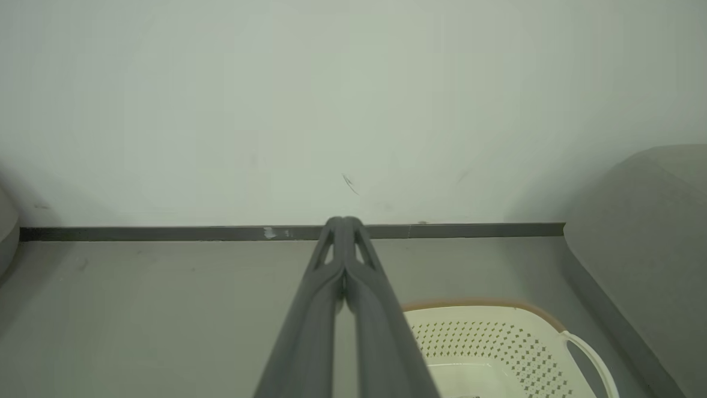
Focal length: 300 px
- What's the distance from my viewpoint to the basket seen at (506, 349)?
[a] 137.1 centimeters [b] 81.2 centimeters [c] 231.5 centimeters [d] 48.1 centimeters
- [d]
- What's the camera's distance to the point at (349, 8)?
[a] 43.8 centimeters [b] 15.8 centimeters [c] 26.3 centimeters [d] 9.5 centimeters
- [a]
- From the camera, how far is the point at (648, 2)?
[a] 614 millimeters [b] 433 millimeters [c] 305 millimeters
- [b]
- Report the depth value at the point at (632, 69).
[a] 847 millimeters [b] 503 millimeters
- [b]
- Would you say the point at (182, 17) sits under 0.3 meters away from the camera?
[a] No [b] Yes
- [a]
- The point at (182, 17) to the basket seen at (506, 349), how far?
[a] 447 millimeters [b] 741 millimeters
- [b]
